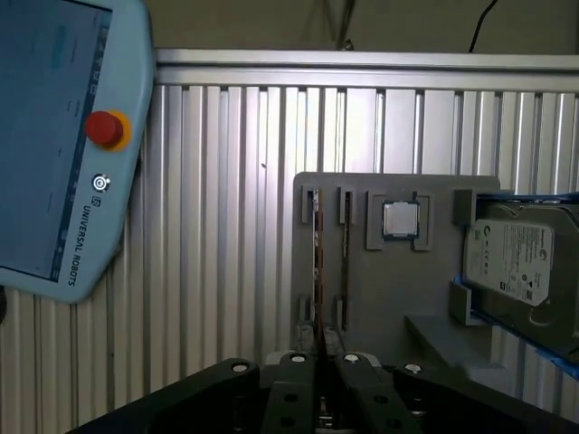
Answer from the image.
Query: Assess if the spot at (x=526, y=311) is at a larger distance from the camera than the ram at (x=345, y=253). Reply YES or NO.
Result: NO
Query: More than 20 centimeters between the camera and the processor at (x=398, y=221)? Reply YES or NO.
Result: YES
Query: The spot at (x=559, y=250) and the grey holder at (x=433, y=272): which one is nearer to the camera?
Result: Should be the spot at (x=559, y=250).
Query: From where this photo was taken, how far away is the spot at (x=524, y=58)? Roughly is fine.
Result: 35 centimeters or so.
